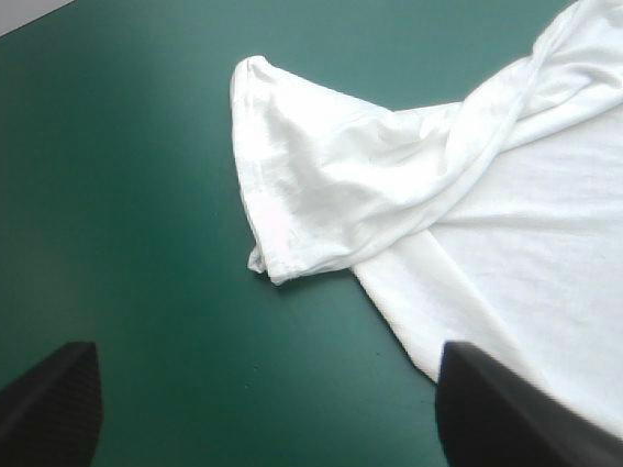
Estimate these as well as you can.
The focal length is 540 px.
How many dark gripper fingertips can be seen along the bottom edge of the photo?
Two
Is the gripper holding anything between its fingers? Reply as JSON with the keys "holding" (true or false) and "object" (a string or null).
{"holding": false, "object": null}
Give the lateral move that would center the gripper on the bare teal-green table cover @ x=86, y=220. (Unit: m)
left 0.154
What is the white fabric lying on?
The white fabric is lying on a dark green surface.
